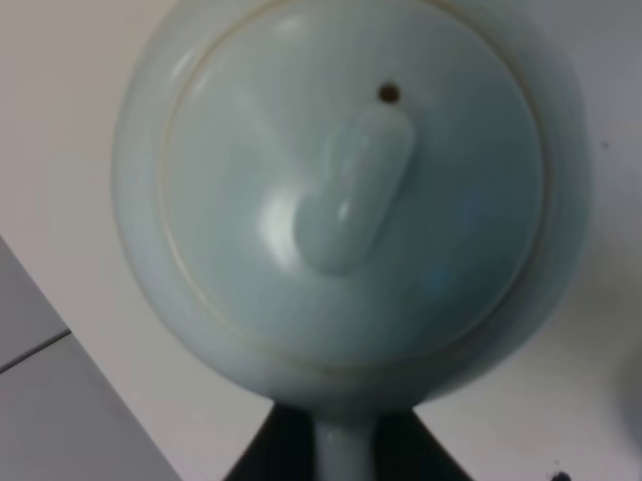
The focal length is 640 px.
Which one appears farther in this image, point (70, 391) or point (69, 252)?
point (70, 391)

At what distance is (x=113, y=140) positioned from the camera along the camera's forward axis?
0.936 ft

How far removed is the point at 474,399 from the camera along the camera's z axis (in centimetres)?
23.5

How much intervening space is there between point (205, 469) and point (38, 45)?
227 mm

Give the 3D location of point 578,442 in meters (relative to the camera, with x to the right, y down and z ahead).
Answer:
(0.087, 0.068, 0.219)

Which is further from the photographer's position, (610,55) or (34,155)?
(34,155)

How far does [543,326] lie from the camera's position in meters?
0.210

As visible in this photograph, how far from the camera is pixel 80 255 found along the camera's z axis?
331 mm

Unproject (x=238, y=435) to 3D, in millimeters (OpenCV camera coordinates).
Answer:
(-40, 96, 316)

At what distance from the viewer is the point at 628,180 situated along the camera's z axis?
0.593 ft

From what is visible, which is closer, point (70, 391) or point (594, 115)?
point (594, 115)

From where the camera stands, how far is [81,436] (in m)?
0.478

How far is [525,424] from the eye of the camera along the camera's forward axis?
0.228 m

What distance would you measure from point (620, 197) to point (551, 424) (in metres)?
0.085

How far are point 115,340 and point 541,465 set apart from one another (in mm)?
219

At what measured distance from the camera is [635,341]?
196mm

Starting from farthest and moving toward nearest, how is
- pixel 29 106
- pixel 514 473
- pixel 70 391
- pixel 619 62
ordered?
pixel 70 391
pixel 29 106
pixel 514 473
pixel 619 62

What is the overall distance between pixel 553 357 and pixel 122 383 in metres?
0.235

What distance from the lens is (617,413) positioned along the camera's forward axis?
0.208 meters

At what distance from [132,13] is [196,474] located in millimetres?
236

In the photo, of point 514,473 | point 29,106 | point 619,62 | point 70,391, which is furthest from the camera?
point 70,391

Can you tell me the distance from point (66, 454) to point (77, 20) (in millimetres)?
339

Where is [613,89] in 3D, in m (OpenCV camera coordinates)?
(0.079, -0.041, 0.175)
